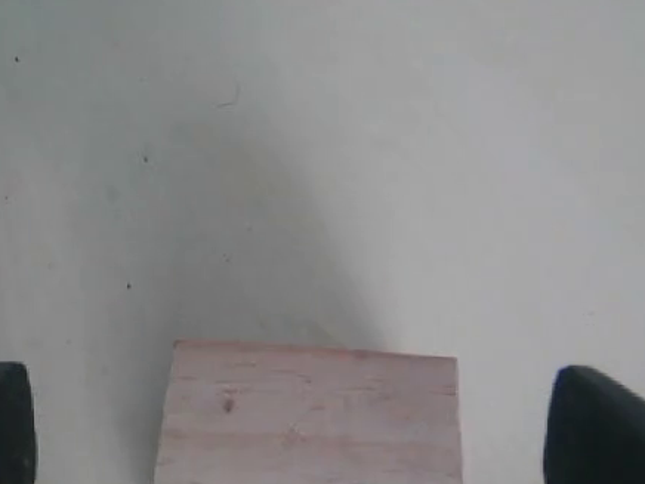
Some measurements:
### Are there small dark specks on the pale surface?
Yes, a few small dark specks are scattered on it.

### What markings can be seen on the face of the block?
It has streaky wood grain with a few darker spots.

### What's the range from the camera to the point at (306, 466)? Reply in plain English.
14.2cm or so.

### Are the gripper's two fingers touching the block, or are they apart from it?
Apart from it

